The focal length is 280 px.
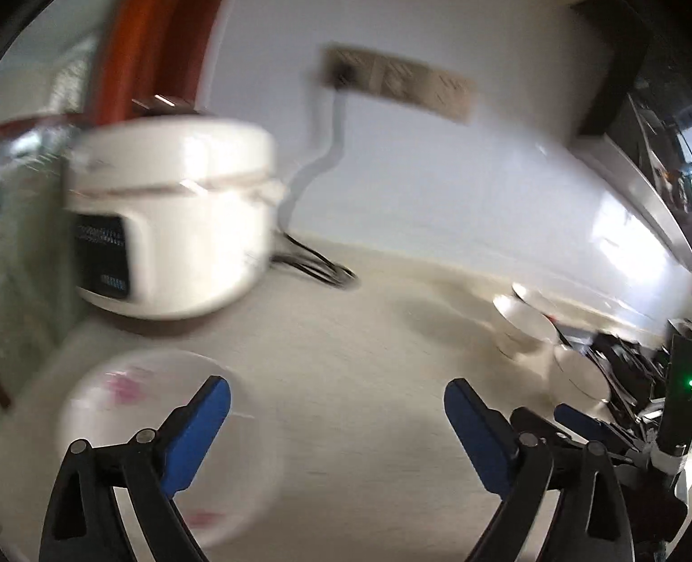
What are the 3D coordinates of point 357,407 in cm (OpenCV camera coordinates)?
(1.1, 11.0, 22.6)

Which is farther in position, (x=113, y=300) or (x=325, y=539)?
(x=113, y=300)

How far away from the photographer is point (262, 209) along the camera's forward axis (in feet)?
0.867

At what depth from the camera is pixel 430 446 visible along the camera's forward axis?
19.6cm

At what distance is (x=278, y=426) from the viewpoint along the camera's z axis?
0.190 meters

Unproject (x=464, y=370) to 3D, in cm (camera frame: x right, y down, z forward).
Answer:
(14.1, 10.3, 29.8)

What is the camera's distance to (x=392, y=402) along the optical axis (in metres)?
0.237

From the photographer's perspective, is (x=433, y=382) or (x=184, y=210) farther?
(x=433, y=382)

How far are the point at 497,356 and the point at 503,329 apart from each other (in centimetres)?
3.8

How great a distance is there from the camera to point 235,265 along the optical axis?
0.248m

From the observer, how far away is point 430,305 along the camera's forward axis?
42.5cm

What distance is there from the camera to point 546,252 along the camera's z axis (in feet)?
1.595

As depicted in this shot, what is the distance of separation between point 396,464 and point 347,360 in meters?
0.122

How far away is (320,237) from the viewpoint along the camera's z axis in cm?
50.4

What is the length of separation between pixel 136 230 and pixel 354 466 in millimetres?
241

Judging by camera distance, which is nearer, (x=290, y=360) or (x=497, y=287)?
(x=290, y=360)

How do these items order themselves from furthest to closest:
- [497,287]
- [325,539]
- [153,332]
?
[497,287]
[153,332]
[325,539]

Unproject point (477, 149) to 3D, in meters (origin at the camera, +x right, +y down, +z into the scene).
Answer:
(0.233, -0.238, 0.419)

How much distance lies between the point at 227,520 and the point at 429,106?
1.846 feet

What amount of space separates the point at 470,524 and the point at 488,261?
472mm

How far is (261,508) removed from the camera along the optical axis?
12.7 centimetres

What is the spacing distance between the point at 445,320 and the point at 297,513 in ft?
1.099

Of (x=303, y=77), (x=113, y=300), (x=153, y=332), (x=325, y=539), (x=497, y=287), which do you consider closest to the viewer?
(x=325, y=539)
